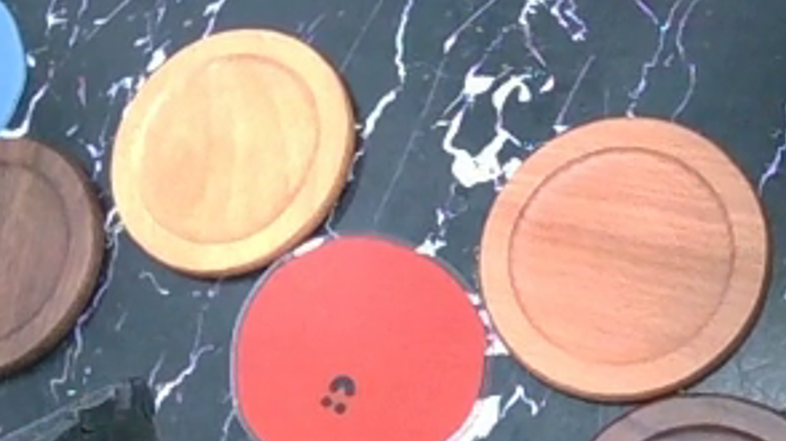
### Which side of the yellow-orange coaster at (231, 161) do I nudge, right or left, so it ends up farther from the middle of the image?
Right.

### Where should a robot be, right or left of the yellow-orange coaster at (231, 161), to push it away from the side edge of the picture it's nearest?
Left.

